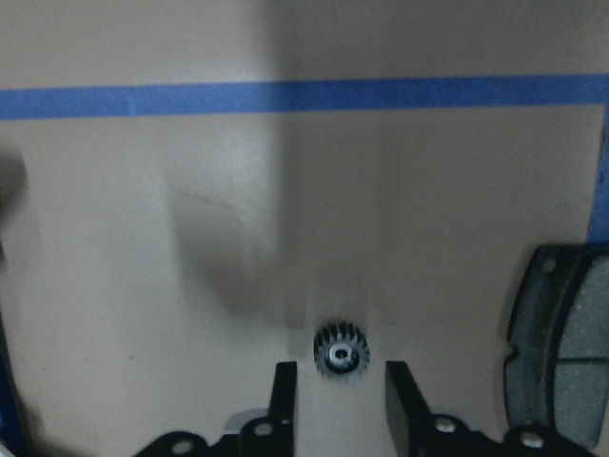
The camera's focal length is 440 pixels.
> How far above or below the gripper's pointing line does the small black bearing gear sit in the in-hand camera, in cm?
A correction of 0.4 cm up.
> The small black bearing gear: still ahead of the fingertips after they advance 5 cm in the direction they face? Answer yes or no.
No.
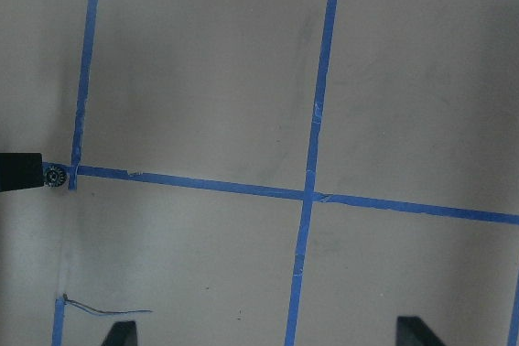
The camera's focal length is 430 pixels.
> How far above or below the gripper's pointing line does the small black bearing gear sit in the in-hand camera, in cm?
A correction of 2.5 cm up.
> The small black bearing gear: still ahead of the fingertips after they advance 20 cm in the direction they face? Answer yes or no.
Yes.
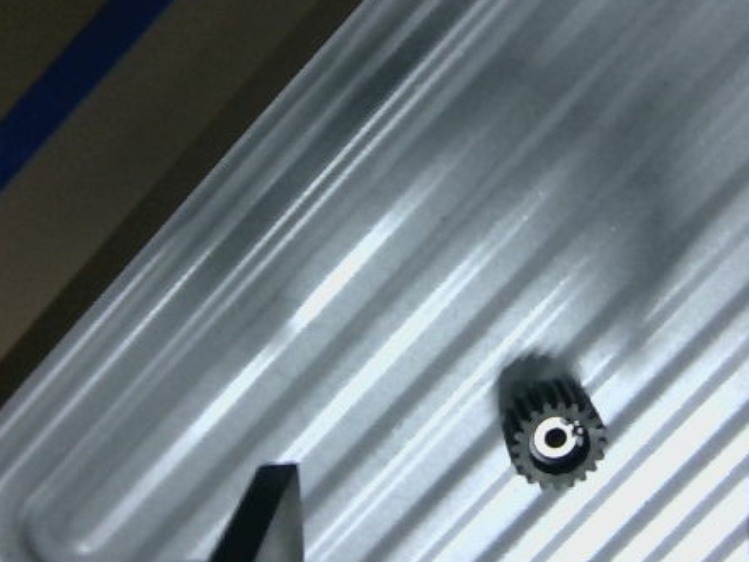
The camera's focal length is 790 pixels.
> How far above or below the gripper's pointing line does the small dark bearing gear sit in the in-hand camera, in cm?
A correction of 0.4 cm up.
> The ribbed metal tray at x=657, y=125: still ahead of the fingertips after they advance 4 cm in the direction they face? Answer yes or no.
No.
